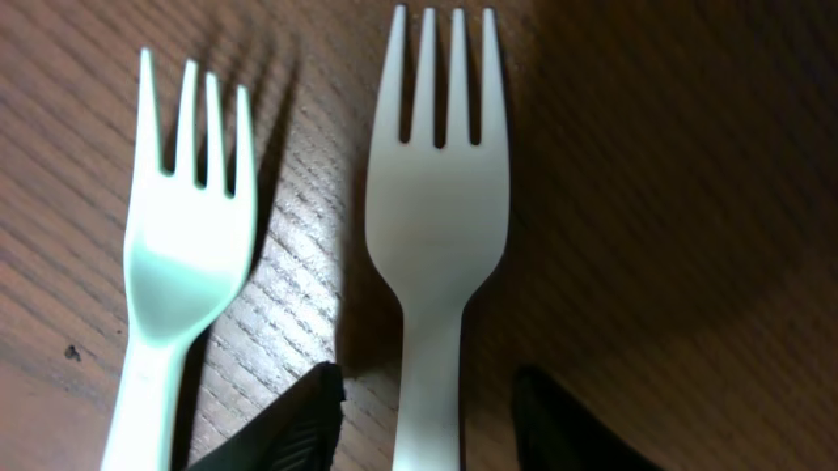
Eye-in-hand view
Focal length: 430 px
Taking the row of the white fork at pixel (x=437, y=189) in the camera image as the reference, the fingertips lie below it.
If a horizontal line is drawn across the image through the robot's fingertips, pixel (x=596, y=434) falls below it.
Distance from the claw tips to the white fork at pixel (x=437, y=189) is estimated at 4.6 cm.
